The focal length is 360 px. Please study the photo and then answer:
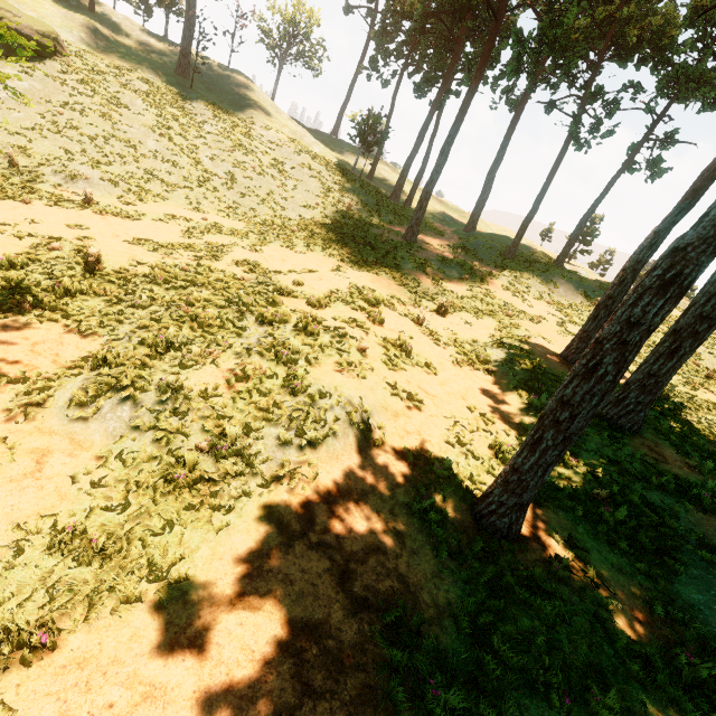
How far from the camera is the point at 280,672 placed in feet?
12.7

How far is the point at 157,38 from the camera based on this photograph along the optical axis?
37.4m

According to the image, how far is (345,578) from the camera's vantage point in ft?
16.1

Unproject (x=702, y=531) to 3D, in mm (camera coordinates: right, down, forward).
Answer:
(6610, 3343, 6879)

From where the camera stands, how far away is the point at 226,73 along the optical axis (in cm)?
3809

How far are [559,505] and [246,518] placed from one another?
6166mm

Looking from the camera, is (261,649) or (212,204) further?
(212,204)

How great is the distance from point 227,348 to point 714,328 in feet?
40.4

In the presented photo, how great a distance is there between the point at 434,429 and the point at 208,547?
548 cm

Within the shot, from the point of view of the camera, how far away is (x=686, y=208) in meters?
11.6

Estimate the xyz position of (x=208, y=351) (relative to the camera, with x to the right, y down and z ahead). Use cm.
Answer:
(-363, -15, 870)

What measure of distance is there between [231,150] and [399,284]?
18014mm

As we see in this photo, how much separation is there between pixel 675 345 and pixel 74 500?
1334 cm

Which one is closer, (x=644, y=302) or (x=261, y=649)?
(x=261, y=649)

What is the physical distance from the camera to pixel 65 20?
27.4m

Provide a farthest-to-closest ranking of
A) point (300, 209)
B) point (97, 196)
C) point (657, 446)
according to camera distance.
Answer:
point (300, 209) > point (97, 196) > point (657, 446)

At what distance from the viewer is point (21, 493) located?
5.15 metres

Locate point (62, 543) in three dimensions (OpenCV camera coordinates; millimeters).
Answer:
(-3648, 2283, 4414)

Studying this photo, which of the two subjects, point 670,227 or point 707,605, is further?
point 670,227

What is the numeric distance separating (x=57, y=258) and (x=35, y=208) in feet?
20.9

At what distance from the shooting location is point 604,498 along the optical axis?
25.3ft

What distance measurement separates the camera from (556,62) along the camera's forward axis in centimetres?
2464

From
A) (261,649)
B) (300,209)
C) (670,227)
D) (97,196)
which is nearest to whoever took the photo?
(261,649)
